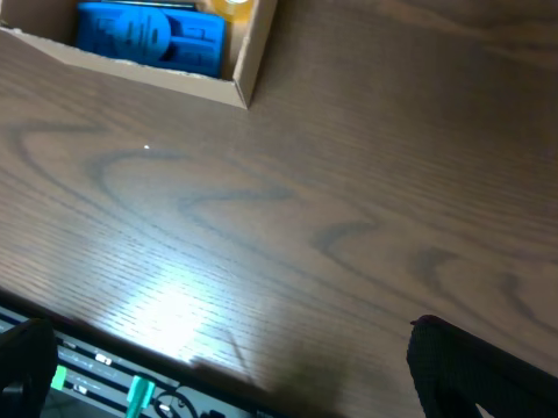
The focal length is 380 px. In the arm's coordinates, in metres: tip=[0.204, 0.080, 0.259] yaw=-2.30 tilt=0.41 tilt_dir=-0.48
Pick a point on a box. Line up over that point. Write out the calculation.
Box: pixel (38, 21)
Where the gripper would land: (259, 233)
Gap right in the image ~ -0.186 m
Gap up in the image ~ 0.184 m
Image right, in the arm's axes = (cos(yaw), sin(yaw)) = (cos(-2.30), sin(-2.30)) = (-0.666, -0.746)
Image up, in the arm's axes = (-sin(yaw), cos(yaw)) = (0.746, -0.666)
Move = gap right * image right + gap up * image up = -0.186 * (-0.666, -0.746) + 0.184 * (0.746, -0.666) = (0.261, 0.016) m
New position = tip + move = (0.204, 0.080) + (0.261, 0.016) = (0.465, 0.096) m
Length of the move = sqrt(0.261**2 + 0.016**2) = 0.261 m
Lined up before the move (within 0.02 m)? 0.261 >= 0.02, so no
